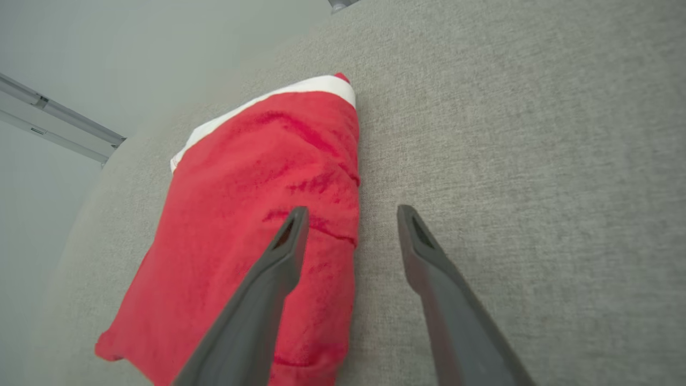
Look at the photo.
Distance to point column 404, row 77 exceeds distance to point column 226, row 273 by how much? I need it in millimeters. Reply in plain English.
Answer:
Estimated 42 mm.
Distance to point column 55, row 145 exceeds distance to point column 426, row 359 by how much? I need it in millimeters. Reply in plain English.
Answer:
Estimated 769 mm.
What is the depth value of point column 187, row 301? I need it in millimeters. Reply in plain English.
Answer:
135 mm, roughly.
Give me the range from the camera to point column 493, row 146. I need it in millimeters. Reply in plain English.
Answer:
Point column 493, row 146 sits about 123 mm away.
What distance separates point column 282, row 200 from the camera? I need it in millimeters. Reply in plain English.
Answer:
Estimated at 123 mm.
